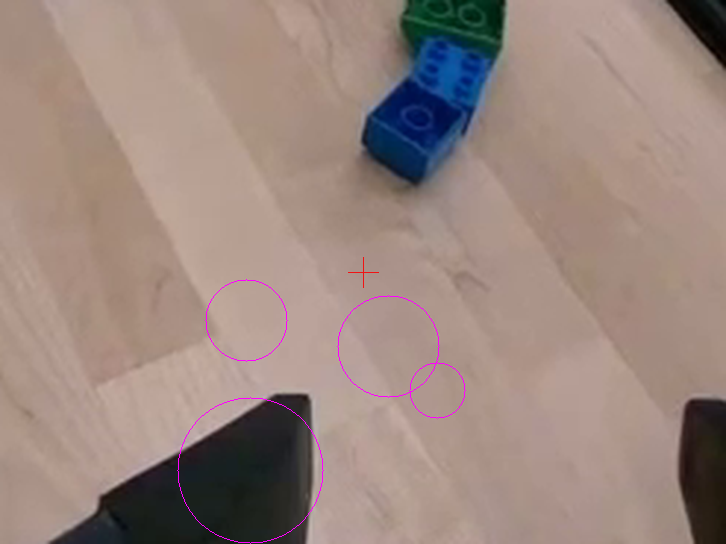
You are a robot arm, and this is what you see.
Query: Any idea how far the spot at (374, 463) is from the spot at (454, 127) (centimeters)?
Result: 14.5 centimeters
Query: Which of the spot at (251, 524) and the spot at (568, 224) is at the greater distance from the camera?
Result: the spot at (568, 224)
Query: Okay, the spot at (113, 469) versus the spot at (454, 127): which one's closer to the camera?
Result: the spot at (113, 469)
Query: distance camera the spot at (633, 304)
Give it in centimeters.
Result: 39.5 centimeters
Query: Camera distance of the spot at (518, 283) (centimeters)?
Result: 39.0 centimeters
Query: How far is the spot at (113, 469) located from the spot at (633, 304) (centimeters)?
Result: 21.6 centimeters
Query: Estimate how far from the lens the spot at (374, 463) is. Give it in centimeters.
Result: 33.9 centimeters
